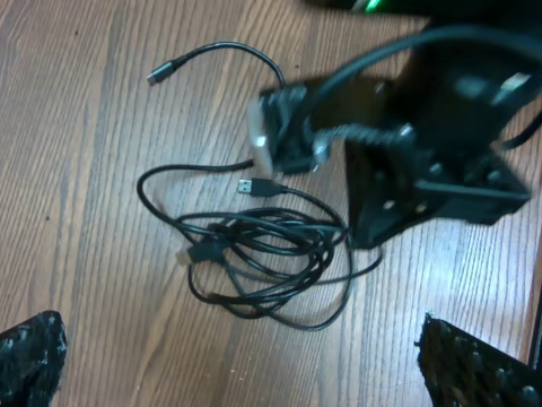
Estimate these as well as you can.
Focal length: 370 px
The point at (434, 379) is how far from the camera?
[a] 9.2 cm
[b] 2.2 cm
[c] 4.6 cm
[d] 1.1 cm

a

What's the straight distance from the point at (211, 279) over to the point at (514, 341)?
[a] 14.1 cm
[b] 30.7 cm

b

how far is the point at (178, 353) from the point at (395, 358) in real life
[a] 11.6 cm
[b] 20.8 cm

b

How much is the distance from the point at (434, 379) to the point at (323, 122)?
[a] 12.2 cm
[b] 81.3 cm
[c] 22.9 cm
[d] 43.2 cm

a

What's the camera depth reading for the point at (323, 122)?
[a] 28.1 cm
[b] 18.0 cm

b

